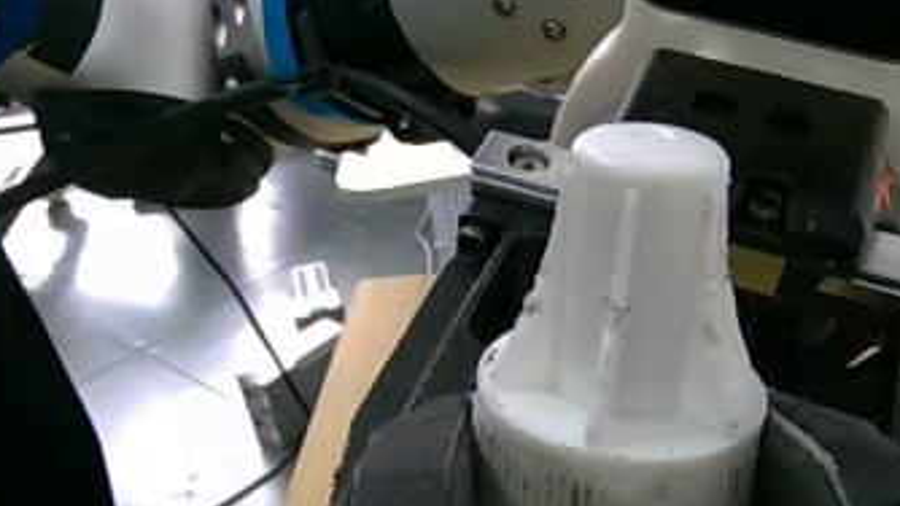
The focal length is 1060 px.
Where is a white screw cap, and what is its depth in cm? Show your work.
Pixel: (621, 405)
Edge pixels: (487, 354), (766, 403)
Size in the image = sqrt((766 - 487)^2 + (403 - 354)^2) = 283 px
Actual size ≈ 2.5 cm
Depth = focal length * actual size / size in the image = 1060 * 2.5 / 283 = 9.4 cm
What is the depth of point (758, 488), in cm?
9.5
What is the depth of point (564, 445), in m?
0.09
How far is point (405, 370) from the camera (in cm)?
13.2
